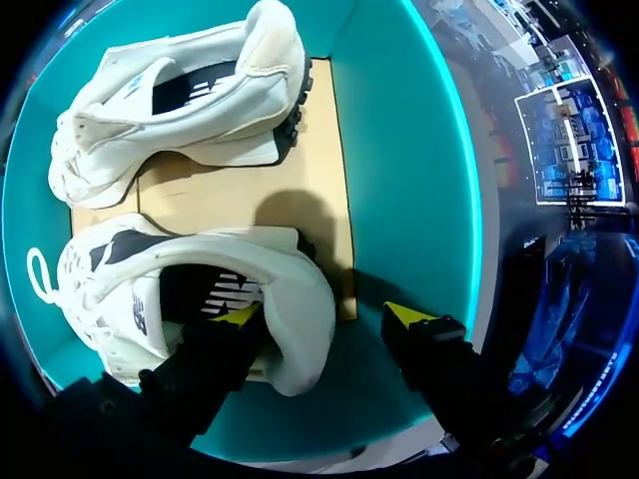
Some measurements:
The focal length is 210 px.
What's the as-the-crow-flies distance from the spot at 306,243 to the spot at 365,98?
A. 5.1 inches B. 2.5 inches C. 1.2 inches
A
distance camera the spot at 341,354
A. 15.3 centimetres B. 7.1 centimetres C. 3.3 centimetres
A
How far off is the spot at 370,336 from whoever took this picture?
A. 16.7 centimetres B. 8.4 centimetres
A
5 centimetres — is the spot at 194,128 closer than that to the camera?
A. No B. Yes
A
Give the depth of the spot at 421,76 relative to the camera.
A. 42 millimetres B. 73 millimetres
B
